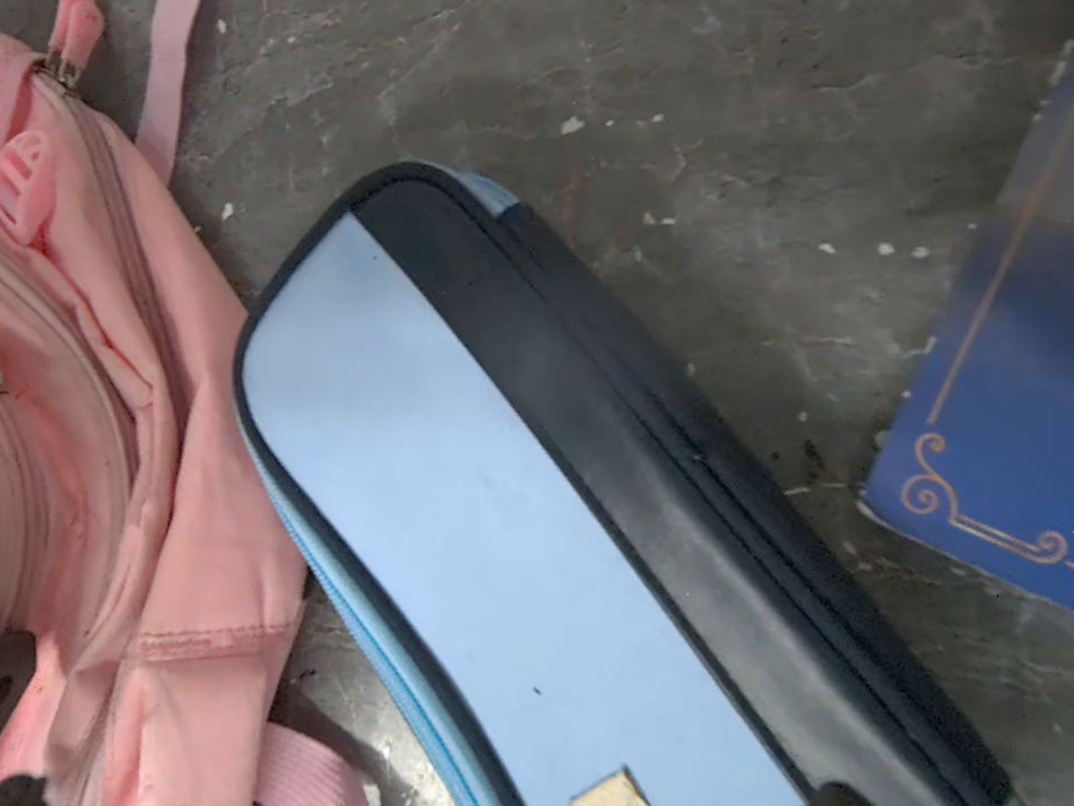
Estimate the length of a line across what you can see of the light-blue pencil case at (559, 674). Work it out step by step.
Actual size ≈ 11.6 cm
Edge pixels: (430, 759), (800, 517)
Size in the image = √((800 - 430)² + (759 - 517)²) = 442 px
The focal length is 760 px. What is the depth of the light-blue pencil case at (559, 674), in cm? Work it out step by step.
Depth = focal length · actual size / size in the image = 760 · 11.6 / 442 = 19.9 cm
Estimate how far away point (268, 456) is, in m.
0.233
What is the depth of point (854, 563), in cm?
20.0
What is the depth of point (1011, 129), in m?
0.186
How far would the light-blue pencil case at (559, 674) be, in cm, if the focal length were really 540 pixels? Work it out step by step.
Depth = focal length · actual size / size in the image = 540 · 11.6 / 442 = 14.2 cm
